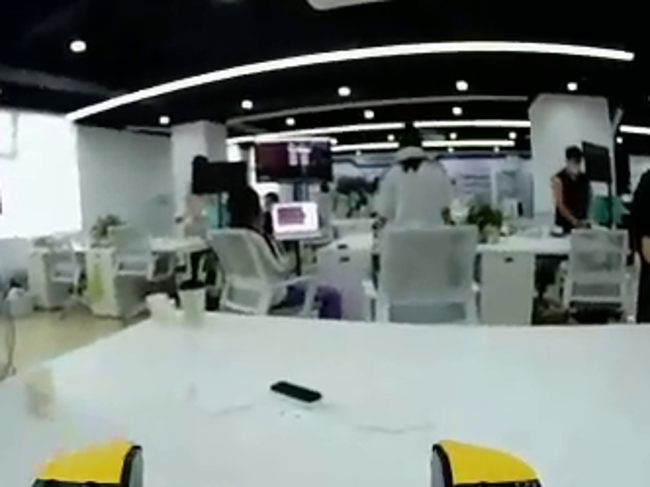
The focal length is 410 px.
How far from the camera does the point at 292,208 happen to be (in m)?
3.234

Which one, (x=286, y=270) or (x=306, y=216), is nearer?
(x=286, y=270)

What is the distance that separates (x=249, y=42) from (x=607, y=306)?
400.8cm

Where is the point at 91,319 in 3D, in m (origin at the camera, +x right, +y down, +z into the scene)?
(-2.397, 0.782, 3.730)

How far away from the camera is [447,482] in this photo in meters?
0.083

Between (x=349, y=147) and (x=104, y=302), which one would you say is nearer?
(x=104, y=302)

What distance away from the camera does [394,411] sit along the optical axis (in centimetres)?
70.5

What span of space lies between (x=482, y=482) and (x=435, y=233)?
177.3 cm

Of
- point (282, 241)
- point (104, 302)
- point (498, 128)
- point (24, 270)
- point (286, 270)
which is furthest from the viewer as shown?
point (498, 128)

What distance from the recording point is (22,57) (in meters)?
3.174

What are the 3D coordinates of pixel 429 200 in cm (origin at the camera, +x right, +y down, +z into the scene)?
(66.2, -27.2, 255.0)

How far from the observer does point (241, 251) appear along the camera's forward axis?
2.309 m

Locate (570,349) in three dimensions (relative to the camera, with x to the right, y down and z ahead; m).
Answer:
(0.638, 0.263, 0.908)

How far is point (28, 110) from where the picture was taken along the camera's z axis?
4.284 metres

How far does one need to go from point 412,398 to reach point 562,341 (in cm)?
52.1

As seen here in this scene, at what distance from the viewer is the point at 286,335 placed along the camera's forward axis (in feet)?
3.799

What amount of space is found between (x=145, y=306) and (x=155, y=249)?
712mm

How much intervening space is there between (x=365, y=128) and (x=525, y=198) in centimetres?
230.5

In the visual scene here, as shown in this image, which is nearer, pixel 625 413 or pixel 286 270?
pixel 625 413

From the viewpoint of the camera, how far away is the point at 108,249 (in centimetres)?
374.1

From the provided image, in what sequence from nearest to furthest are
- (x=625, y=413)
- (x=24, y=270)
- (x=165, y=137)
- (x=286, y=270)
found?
(x=625, y=413) < (x=286, y=270) < (x=24, y=270) < (x=165, y=137)

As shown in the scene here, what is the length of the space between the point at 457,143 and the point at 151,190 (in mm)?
4341

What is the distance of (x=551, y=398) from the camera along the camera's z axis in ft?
2.246
